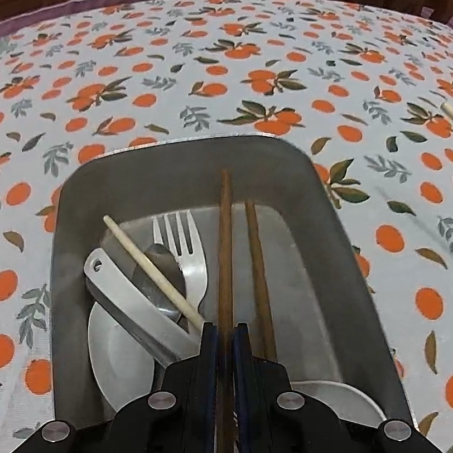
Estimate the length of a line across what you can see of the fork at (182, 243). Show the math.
Actual size ≈ 5.1 cm
Edges: (173, 212), (201, 300)
Size in the image = √((201 − 173)² + (300 − 212)²) = 92 px
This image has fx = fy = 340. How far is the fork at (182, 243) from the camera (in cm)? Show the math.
Distance from the camera = focal length × actual size ÷ size in the image = 340 × 5.1 ÷ 92 = 18.8 cm
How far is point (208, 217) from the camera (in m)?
0.203
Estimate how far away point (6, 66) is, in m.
0.337
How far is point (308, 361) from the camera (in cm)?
16.1
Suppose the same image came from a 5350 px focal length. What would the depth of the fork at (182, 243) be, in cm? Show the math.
Distance from the camera = focal length × actual size ÷ size in the image = 5350 × 5.1 ÷ 92 = 296.6 cm
